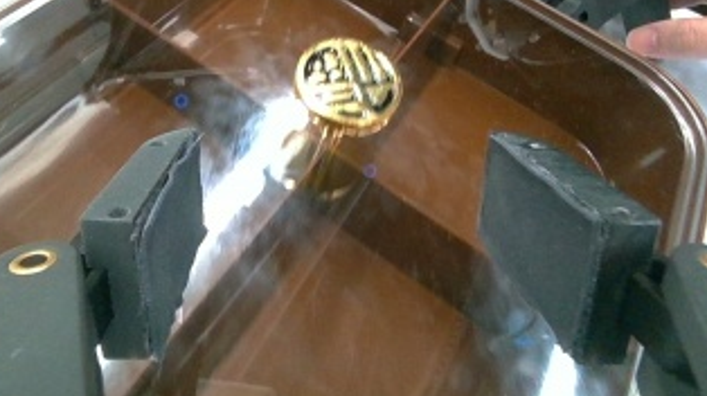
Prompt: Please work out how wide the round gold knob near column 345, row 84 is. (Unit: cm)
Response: 3.2

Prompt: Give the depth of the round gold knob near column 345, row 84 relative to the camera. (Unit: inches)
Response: 5.9

